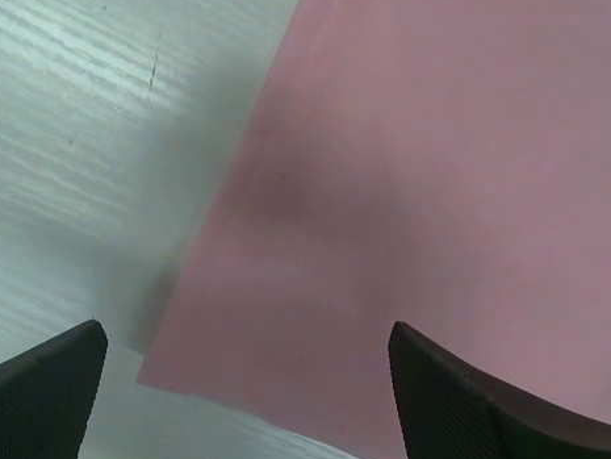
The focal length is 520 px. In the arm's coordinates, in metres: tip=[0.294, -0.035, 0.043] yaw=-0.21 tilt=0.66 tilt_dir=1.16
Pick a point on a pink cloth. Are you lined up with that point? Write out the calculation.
Pink cloth: at (457, 169)
Spot straight below the gripper: (232, 294)
Gap right in the picture ≈ 0.081 m
Gap up in the picture ≈ 0.044 m
Picture right, in the arm's axes = (cos(yaw), sin(yaw)) = (cos(-0.21), sin(-0.21)) = (0.978, -0.208)
Picture up, in the arm's axes = (-sin(yaw), cos(yaw)) = (0.208, 0.978)
Move = gap right × picture right + gap up × picture up = 0.081 × (0.978, -0.208) + 0.044 × (0.208, 0.978) = (0.088, 0.026) m
Target = tip + move = (0.294, -0.035) + (0.088, 0.026) = (0.382, -0.009) m
Distance to move = √(0.088² + 0.026²) = 0.092 m
Lined up (within 0.02 m)? 0.092 ≥ 0.02, so no
